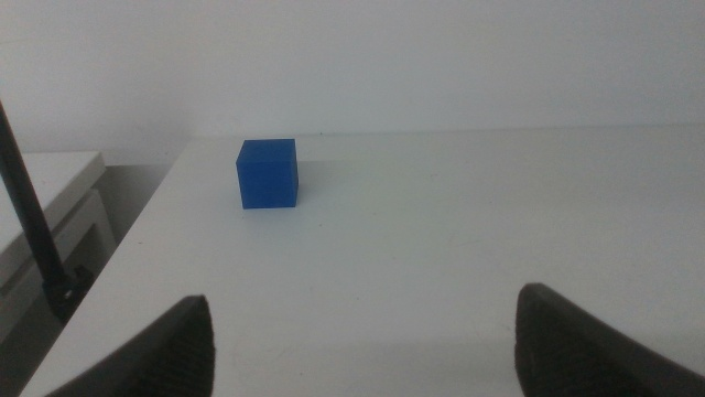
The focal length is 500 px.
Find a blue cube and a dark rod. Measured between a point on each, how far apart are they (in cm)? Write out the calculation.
Blue cube: at (268, 172), depth ≈ 47.0 cm
Dark rod: at (15, 176), depth ≈ 42.0 cm
Offset in the image plane ≈ 20.3 cm
Depth offset = 47.0 − 42.0 = 5.0 cm
Straight-line distance = √(offset in the image plane² + depth offset²) = √(20.3² + 5.0²) = 20.9 cm
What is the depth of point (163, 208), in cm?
50.3
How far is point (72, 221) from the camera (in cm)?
56.9
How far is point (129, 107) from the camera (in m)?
0.641
